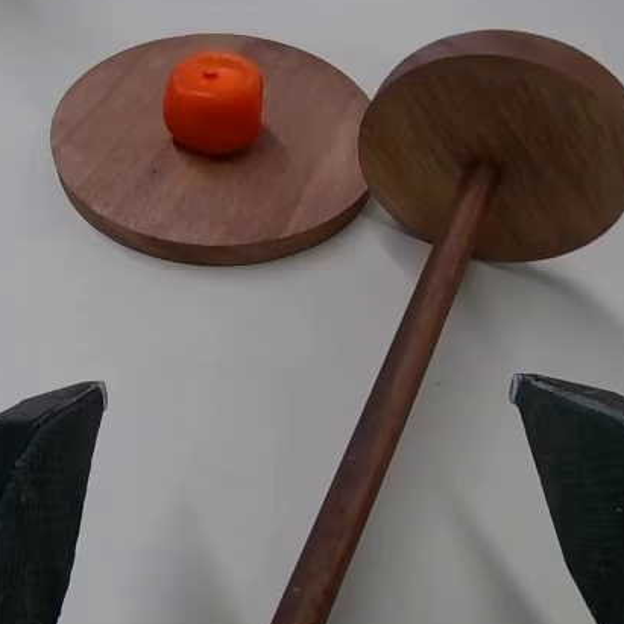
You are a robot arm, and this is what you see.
| the small orange fruit at (213, 99) measured width | 3.7 cm |
| depth reading for the small orange fruit at (213, 99) | 22.1 cm |
